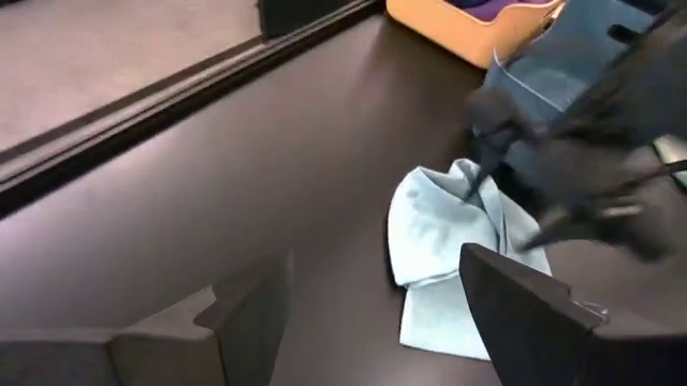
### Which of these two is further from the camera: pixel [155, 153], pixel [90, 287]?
Pixel [155, 153]

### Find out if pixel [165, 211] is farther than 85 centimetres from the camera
No

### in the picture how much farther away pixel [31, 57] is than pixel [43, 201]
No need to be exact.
125 centimetres

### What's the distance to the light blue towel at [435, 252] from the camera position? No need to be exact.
35 centimetres

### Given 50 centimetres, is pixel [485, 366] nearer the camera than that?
Yes

